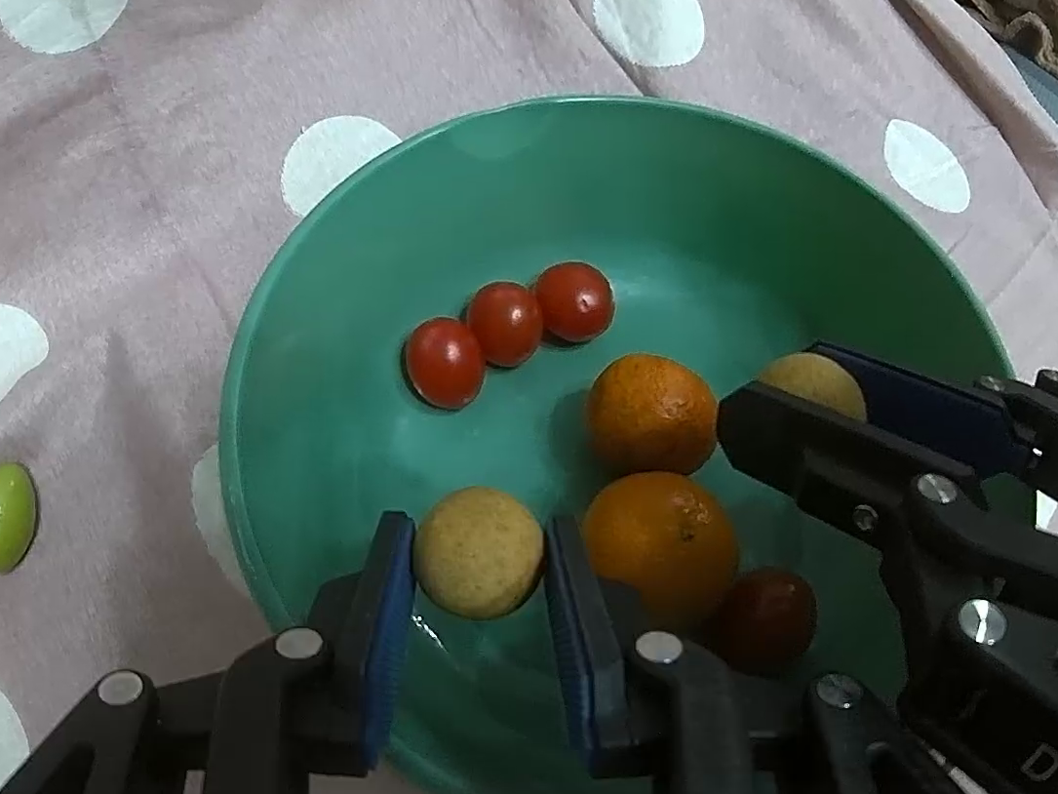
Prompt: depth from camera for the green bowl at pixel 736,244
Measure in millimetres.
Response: ~206 mm

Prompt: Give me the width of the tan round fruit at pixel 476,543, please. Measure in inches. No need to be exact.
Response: ~1 in

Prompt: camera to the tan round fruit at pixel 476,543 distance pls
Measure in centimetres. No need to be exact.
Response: ~10 cm

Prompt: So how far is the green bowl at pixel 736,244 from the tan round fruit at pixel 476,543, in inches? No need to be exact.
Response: ~6 in

